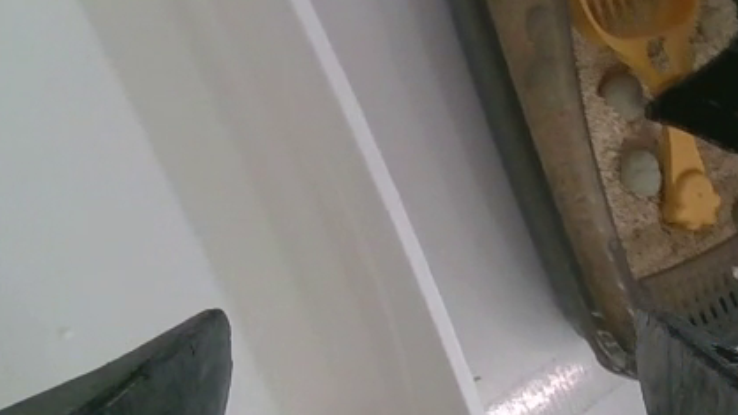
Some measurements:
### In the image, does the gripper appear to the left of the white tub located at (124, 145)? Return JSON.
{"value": false}

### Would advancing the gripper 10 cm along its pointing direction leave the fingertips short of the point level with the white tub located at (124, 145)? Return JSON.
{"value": true}

